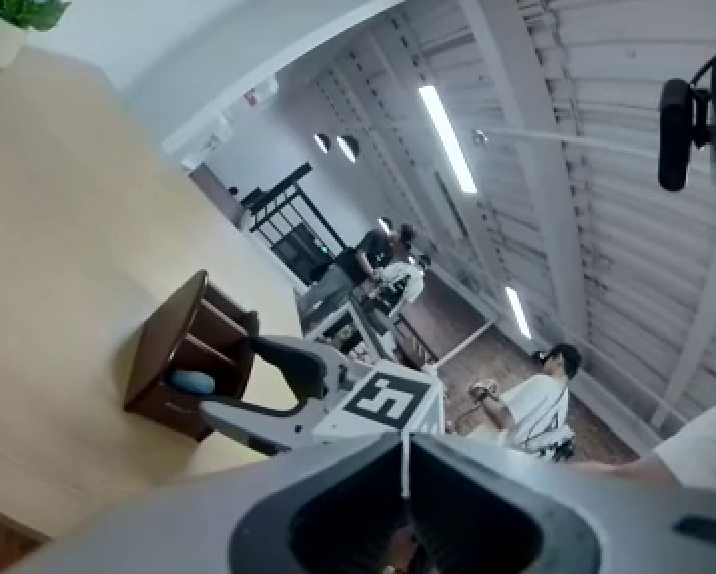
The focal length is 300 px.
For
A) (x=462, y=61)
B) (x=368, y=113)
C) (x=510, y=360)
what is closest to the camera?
(x=462, y=61)

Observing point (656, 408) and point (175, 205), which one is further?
point (656, 408)

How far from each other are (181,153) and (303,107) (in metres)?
3.80

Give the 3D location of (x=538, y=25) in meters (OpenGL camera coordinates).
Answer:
(1.105, 1.739, -1.368)

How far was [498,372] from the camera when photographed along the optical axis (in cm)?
390.6

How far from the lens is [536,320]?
3.79 metres

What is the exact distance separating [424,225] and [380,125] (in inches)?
70.78

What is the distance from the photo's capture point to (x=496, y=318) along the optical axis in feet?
13.45

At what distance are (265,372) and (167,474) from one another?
0.33 metres

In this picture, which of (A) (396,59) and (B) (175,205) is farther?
(A) (396,59)

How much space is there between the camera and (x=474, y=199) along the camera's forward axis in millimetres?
3956

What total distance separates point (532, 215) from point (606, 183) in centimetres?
126.0

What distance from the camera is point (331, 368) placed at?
25.0 cm

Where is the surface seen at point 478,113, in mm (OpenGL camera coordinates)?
(1179, 1795, -2663)

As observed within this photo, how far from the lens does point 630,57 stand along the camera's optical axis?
999 millimetres

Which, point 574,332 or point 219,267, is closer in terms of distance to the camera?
point 219,267

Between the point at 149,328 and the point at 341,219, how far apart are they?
4.83 metres

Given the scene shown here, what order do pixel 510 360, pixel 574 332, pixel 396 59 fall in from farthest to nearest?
pixel 510 360, pixel 574 332, pixel 396 59

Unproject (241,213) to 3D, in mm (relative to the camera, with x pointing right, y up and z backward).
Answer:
(-1685, 1039, -4249)

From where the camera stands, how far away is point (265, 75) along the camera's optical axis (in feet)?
4.72

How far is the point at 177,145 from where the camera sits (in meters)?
1.49

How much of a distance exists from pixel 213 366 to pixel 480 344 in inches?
170.63

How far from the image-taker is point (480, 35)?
4.957 ft
